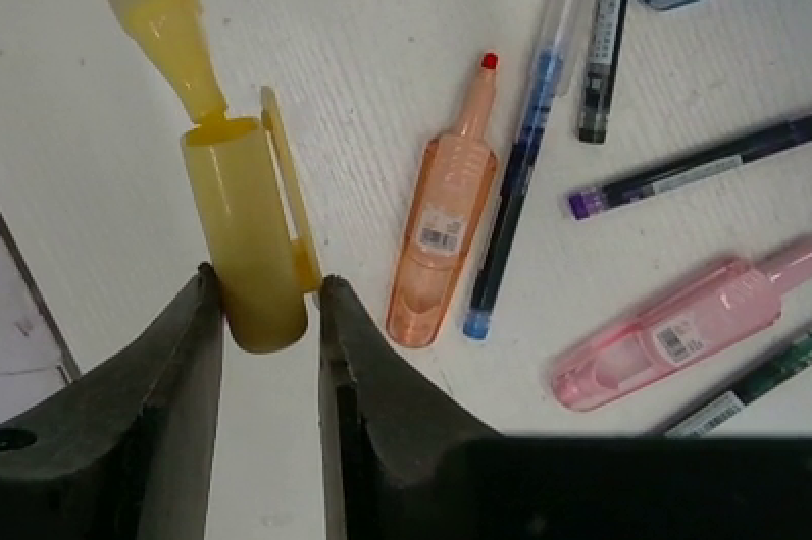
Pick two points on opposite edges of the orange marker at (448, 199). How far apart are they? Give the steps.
True size ~ 2.5 cm
Edges: (417, 189), (481, 210)
Apparent size = sqrt((481 - 417)**2 + (210 - 189)**2) = 67 px
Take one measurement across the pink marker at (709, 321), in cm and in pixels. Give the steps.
True size ~ 2.6 cm
Edges: (689, 283), (723, 348)
Apparent size = sqrt((723 - 689)**2 + (348 - 283)**2) = 73 px
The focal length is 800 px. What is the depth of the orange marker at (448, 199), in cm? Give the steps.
Distance = focal length * true size / apparent size = 800 * 2.5 / 67 = 29.9 cm
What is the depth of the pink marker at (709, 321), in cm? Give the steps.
Distance = focal length * true size / apparent size = 800 * 2.6 / 73 = 28.5 cm
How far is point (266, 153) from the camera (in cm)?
13.3
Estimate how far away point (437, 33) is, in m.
0.294
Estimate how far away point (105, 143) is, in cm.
33.7
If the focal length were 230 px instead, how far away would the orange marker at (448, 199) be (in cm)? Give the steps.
Distance = focal length * true size / apparent size = 230 * 2.5 / 67 = 8.6 cm
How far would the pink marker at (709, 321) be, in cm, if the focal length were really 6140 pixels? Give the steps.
Distance = focal length * true size / apparent size = 6140 * 2.6 / 73 = 218.7 cm
